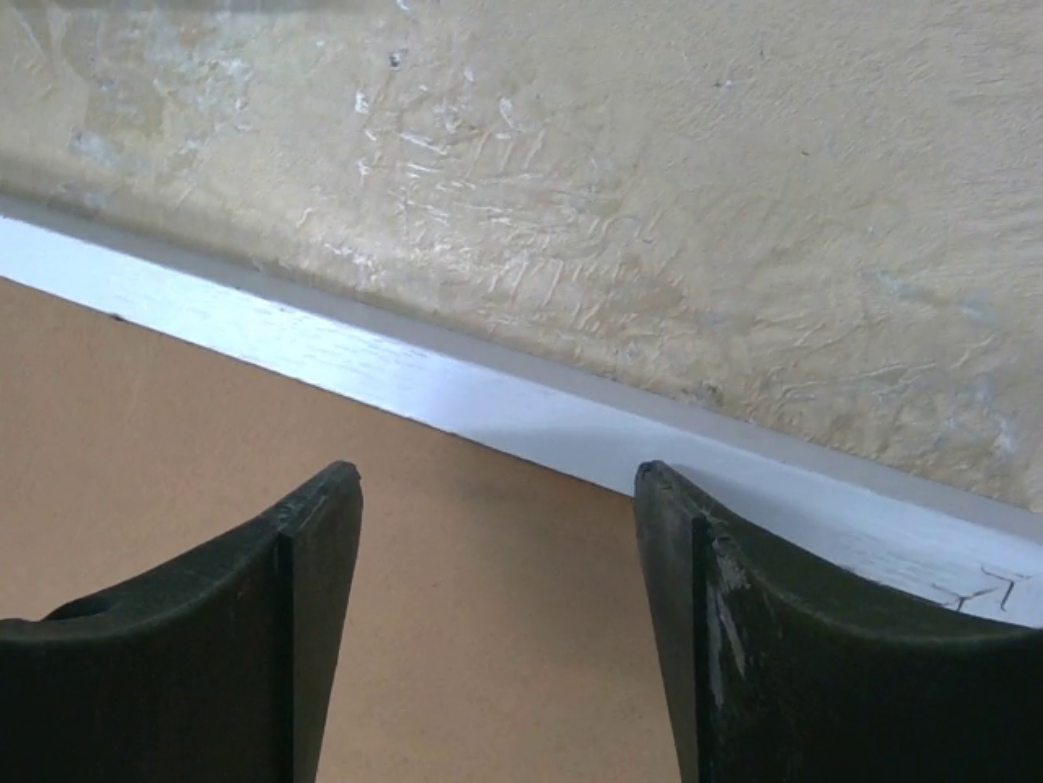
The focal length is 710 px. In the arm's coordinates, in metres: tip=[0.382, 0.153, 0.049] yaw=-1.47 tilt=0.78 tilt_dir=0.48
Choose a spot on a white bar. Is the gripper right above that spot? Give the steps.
White bar: at (931, 539)
Going straight down, the gripper lands at: (524, 456)
Error right in the image: about 0.086 m
Error up in the image: about -0.012 m
Image right, in the arm's axes = (cos(yaw), sin(yaw)) = (cos(-1.47), sin(-1.47)) = (0.101, -0.995)
Image up, in the arm's axes = (-sin(yaw), cos(yaw)) = (0.995, 0.101)
Move = error right * image right + error up * image up = 0.086 * (0.101, -0.995) + (-0.012) * (0.995, 0.101) = (-0.003, -0.087) m
New position = tip + move = (0.382, 0.153) + (-0.003, -0.087) = (0.379, 0.066) m
Length of the move = sqrt((-0.003)^2 + (-0.087)^2) = 0.087 m
Lined up (within 0.02 m)? 0.087 >= 0.02, so no
